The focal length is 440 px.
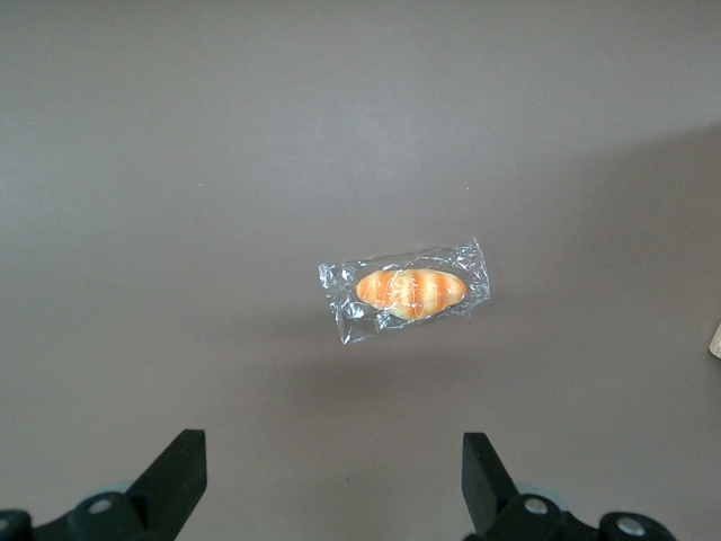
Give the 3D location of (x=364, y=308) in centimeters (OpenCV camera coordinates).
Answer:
(0.1, 3.9, 54.5)

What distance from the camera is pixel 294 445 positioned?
575mm

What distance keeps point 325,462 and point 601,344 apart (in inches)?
15.27

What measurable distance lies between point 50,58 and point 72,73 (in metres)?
0.031

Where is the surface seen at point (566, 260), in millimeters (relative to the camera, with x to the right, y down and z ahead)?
(251, -19, 540)

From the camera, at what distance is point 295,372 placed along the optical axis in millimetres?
563

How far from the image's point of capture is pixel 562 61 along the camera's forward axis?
51.3 centimetres

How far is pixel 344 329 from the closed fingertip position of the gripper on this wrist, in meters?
0.388

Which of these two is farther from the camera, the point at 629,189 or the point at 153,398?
the point at 153,398

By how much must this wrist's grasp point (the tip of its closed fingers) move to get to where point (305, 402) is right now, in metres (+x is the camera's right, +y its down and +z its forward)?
(-0.063, 0.112, 0.403)

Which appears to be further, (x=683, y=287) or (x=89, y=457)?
(x=89, y=457)

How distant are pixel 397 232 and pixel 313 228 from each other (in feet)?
0.339

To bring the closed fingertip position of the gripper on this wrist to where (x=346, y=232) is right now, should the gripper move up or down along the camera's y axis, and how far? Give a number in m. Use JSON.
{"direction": "up", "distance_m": 0.107}

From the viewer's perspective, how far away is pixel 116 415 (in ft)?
1.891

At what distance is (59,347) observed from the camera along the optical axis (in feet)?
1.863

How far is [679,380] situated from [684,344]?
47 mm

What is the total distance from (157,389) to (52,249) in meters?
0.222

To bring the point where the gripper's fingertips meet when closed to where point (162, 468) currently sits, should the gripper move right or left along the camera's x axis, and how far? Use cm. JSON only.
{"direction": "left", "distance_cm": 4.3}

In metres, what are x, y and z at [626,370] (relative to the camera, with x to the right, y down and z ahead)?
(0.336, 0.120, 0.555)

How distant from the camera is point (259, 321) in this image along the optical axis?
0.556m

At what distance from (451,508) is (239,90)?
600 millimetres

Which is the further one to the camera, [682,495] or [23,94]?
[682,495]

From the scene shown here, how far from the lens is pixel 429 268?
535 millimetres

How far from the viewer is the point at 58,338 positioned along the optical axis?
1.858 feet

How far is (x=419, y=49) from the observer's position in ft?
1.689
